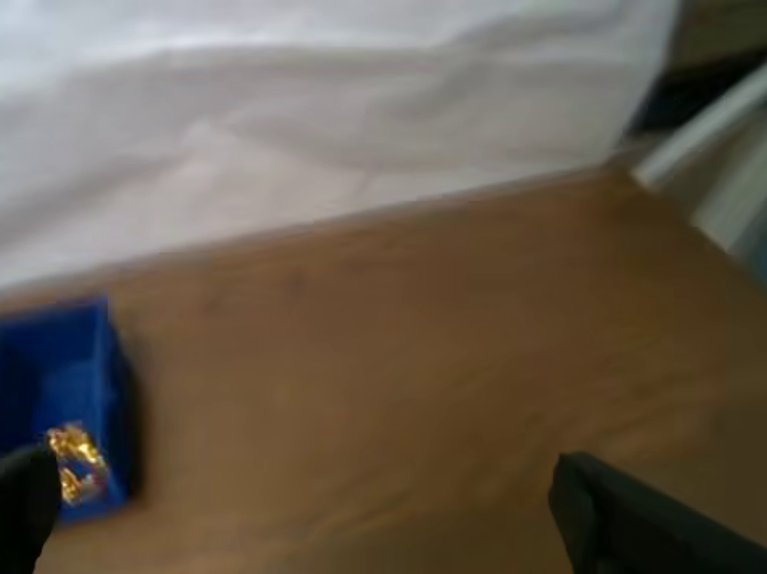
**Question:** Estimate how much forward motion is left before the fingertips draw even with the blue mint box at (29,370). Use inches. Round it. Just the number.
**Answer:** 11

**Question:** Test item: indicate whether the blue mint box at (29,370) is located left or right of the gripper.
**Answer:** left

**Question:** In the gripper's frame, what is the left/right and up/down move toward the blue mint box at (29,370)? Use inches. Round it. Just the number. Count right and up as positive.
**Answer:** -10, -8

